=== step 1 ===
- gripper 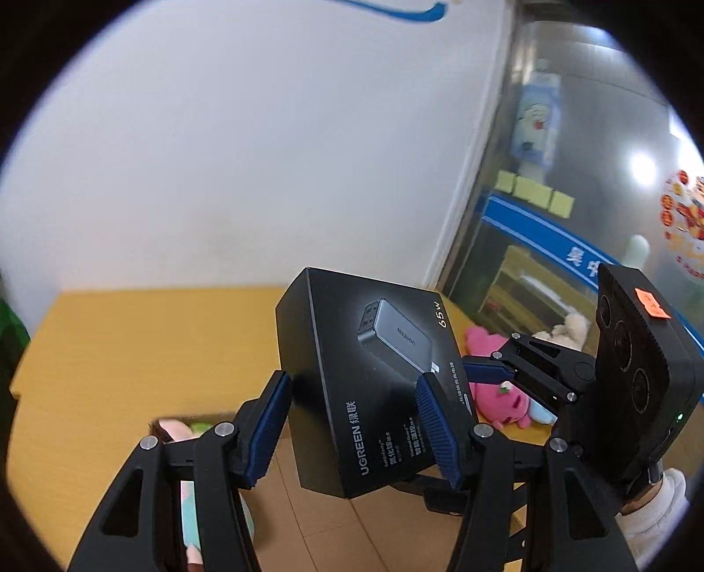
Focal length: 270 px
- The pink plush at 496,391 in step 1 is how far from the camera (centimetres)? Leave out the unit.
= 48.1
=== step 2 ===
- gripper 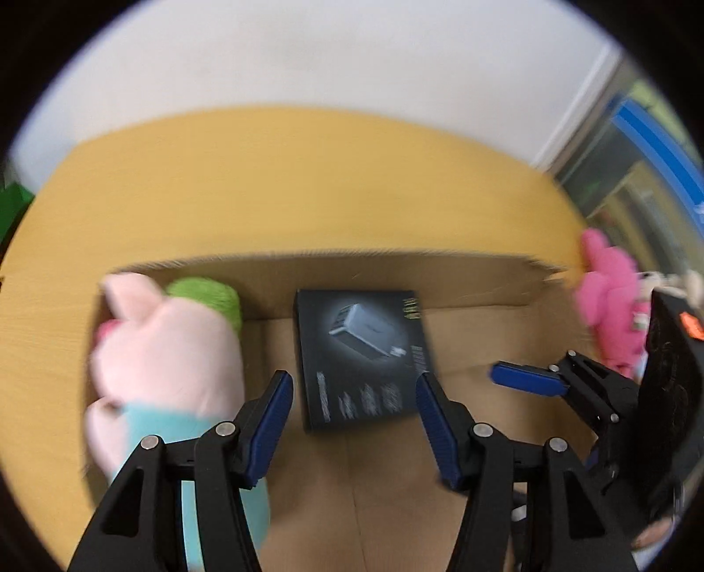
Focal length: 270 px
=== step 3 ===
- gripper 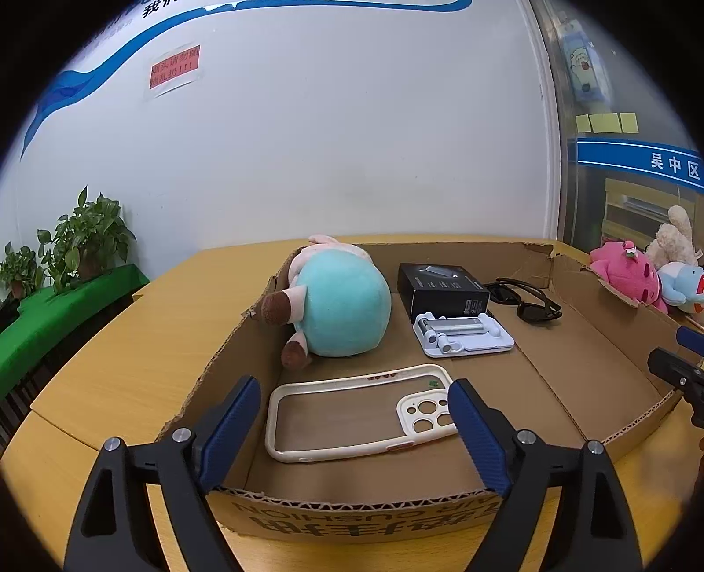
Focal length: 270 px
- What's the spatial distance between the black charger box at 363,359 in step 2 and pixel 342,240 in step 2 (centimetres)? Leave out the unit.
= 16.1
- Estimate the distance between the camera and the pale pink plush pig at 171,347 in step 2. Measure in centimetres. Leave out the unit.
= 11.8
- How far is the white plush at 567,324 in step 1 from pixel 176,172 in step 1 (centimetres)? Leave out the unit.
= 104.7
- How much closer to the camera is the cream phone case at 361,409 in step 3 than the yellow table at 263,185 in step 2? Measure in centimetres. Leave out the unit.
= 12.9
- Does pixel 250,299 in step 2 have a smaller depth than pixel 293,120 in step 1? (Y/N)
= Y
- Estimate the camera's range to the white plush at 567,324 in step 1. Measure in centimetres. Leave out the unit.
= 55.8
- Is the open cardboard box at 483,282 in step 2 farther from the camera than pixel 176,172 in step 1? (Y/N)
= N
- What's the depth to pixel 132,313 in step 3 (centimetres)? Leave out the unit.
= 39.4
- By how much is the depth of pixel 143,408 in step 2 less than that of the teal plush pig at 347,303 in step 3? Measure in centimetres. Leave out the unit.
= 12.0
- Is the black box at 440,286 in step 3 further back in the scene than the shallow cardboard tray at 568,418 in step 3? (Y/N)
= Y
